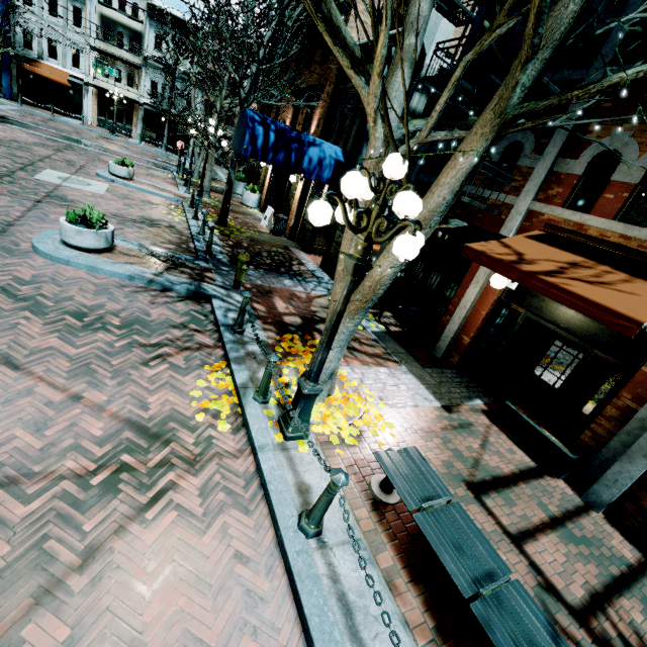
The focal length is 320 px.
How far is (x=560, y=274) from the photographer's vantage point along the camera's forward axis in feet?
17.0

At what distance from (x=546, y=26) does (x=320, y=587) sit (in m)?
5.59

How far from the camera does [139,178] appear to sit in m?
16.4

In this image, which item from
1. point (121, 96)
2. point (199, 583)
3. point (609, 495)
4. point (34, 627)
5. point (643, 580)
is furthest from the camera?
point (121, 96)

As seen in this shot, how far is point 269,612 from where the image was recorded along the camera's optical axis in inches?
112

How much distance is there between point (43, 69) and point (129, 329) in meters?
36.4

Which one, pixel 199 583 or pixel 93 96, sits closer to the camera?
pixel 199 583

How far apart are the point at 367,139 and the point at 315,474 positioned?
9.16 m

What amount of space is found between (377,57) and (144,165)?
23.3m

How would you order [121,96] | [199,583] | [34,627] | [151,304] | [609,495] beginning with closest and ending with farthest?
[34,627] → [199,583] → [609,495] → [151,304] → [121,96]

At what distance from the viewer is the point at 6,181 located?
10148mm

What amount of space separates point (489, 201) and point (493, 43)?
185 inches

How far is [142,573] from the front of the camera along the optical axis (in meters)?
2.78

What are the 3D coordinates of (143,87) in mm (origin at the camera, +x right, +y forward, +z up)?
(-17318, 31047, 22655)

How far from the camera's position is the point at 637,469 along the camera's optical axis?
16.1 ft

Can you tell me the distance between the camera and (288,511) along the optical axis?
3543mm

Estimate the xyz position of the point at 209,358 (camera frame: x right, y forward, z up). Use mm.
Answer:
(-2002, 5695, -614)

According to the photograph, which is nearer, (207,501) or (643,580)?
(207,501)

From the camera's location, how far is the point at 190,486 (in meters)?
3.58

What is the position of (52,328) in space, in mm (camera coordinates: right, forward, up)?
(-4248, 5062, -71)

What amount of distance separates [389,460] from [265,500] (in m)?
1.54

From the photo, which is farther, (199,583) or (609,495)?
(609,495)

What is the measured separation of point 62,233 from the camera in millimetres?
7148
